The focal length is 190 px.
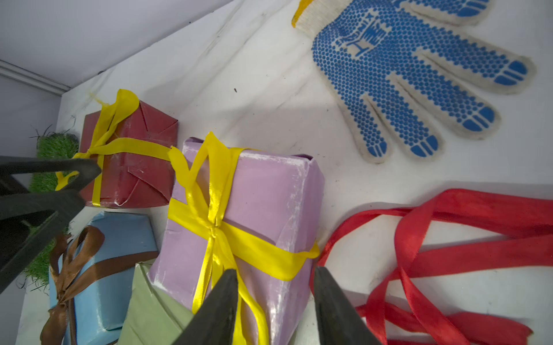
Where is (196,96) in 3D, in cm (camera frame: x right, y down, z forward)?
(-12.4, -10.9, 31.5)

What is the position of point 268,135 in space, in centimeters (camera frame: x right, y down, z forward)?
(-0.6, -3.9, 24.5)

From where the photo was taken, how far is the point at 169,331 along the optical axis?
181mm

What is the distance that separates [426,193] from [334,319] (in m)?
0.152

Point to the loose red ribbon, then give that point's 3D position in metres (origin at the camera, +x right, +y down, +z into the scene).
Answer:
(493, 206), at (0.160, 0.026, 0.140)

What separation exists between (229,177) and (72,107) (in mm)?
675

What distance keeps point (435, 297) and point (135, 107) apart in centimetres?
36.4

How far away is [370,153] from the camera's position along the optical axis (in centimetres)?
18.6

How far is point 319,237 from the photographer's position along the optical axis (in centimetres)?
20.0

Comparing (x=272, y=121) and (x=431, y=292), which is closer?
(x=431, y=292)

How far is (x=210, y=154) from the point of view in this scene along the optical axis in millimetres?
154

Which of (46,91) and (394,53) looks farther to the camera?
(46,91)

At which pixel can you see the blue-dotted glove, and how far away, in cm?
(403,74), 18.2 cm

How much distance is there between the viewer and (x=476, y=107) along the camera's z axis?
15.6cm

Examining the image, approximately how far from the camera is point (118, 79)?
44.2cm

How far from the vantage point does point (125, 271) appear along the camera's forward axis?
0.251m

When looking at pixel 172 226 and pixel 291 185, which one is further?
pixel 172 226

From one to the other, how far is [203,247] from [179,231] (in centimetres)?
3.2

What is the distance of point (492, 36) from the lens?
0.531 feet
